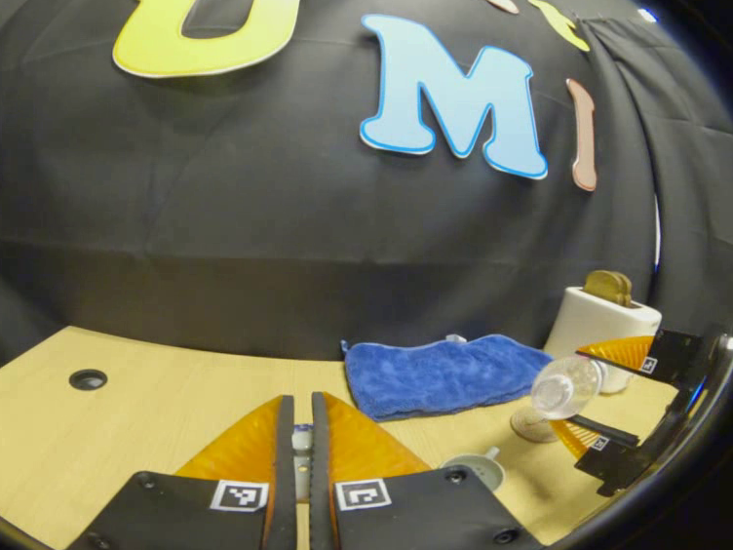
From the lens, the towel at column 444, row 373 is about 0.458 m away.
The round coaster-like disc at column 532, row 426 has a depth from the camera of 0.351 m.
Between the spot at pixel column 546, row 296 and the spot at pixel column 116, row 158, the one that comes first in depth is the spot at pixel column 116, row 158.
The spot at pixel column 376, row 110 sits 0.416 m from the camera.
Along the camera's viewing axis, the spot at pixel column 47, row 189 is 0.271 m out.
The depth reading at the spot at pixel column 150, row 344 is 0.420 m.
